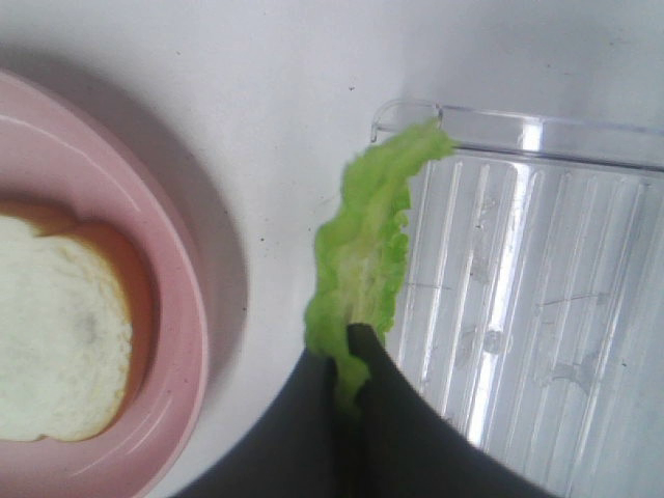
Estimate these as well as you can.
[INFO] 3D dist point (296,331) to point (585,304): 131 millimeters
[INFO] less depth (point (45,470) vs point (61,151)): Point (61,151)
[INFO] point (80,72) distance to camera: 210 millimeters
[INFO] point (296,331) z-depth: 238 millimeters
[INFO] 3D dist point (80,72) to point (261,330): 133 millimeters
